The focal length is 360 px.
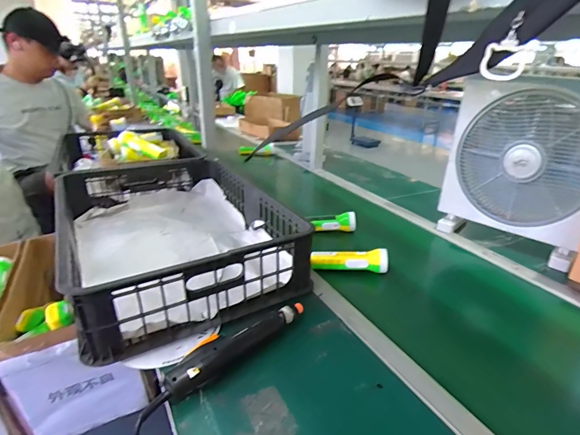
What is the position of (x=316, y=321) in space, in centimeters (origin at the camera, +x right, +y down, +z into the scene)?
(4.9, 18.7, 63.9)

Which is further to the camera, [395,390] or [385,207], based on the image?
[385,207]

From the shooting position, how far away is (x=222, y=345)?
0.54 m

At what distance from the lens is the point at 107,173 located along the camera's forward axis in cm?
102.1

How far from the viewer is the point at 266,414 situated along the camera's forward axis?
18.84 inches

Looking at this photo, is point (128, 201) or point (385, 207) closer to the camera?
point (128, 201)

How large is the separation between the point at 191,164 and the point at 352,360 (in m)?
0.83

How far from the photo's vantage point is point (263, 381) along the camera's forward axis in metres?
0.53

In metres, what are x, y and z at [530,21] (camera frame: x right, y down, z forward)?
(0.211, -0.172, 0.293)

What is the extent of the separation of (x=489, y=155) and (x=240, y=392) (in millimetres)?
825

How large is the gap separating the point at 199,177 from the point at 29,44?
0.94 meters

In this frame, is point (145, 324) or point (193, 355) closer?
point (193, 355)

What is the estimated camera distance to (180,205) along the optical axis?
1.11 m

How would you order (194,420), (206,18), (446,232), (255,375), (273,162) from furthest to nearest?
(273,162) > (206,18) > (446,232) > (255,375) > (194,420)

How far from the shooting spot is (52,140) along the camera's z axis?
5.486 feet

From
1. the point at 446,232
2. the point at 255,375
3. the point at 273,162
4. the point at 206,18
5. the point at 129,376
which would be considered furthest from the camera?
the point at 273,162

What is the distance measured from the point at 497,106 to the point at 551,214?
0.999 ft

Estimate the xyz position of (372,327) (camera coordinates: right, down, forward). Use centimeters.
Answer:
(15.0, 19.7, 62.9)

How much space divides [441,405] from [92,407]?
63.7 centimetres

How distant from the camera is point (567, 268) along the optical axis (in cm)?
76.6

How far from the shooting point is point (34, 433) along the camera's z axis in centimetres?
68.8

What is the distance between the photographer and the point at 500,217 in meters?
0.92

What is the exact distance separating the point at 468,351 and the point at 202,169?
106.5 cm
